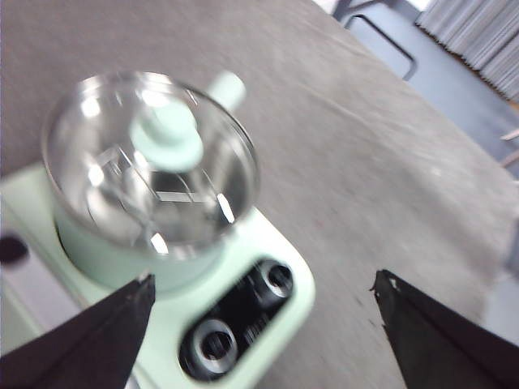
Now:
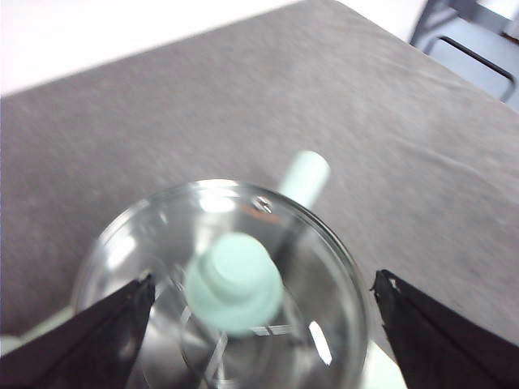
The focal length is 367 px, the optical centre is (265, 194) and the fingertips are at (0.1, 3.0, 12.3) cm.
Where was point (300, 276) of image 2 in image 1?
[217, 166]
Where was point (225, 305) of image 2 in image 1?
[160, 147]
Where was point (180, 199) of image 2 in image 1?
[131, 85]
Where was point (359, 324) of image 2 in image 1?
[254, 184]
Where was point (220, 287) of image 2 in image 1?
[160, 131]
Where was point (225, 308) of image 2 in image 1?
[159, 148]
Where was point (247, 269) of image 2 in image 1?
[179, 124]
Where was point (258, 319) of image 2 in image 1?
[181, 161]
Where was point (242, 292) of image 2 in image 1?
[174, 136]
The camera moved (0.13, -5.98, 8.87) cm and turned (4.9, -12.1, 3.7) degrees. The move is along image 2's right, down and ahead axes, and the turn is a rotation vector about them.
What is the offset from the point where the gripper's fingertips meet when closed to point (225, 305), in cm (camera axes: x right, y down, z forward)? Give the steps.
Same point in image 1: (160, 147)
Lens distortion: small
Without the rotation = (160, 147) rotated by (-4.9, 12.1, -3.7) degrees = (239, 184)
Disparity in y = 184 - 305 = -121 px
Pixels from centre = 184 - 194 = -10 px
Depth = (focal length · move down - pixels from centre · move ahead) / disparity = (367 · (-5.98) - (-10) · 8.87) / (-121) = (-2194.66 - (-88.7)) / (-121) = -2105.96 / (-121) = 17.4 cm
Right of the camera = (x - centre x) · depth / focal length = (225 - 265) · 17.4 / 367 = -1.9 cm
Down from the camera = (y - centre y) · depth / focal length = (305 - 194) · 17.4 / 367 = 5.3 cm
From the fingertips = (right, down, depth) - fingertips = (-1.9, 5.3, 17.4) - (0.1, 3.0, 12.3) = (-2.0, 2.3, 5.1) cm
If I closed now, would that point be between the fingertips? no
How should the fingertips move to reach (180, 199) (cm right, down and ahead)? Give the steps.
Same point in image 1: (131, 85)
Lens distortion: small
Without the rotation = (131, 85) rotated by (-4.9, 12.1, -3.7) degrees = (210, 129)
Disparity in y = 129 - 199 = -70 px
Pixels from centre = 129 - 194 = -65 px
Depth = (focal length · move down - pixels from centre · move ahead) / disparity = (367 · (-5.98) - (-65) · 8.87) / (-70) = (-2194.66 - (-576.55)) / (-70) = -1618.11 / (-70) = 23.1 cm
Right of the camera = (x - centre x) · depth / focal length = (180 - 265) · 23.1 / 367 = -5.4 cm
Down from the camera = (y - centre y) · depth / focal length = (199 - 194) · 23.1 / 367 = 0.3 cm
From the fingertips = (right, down, depth) - fingertips = (-5.4, 0.3, 23.1) - (0.1, 3.0, 12.3) = (-5.5, -2.7, 10.8) cm
If I closed now, would that point be between the fingertips? no
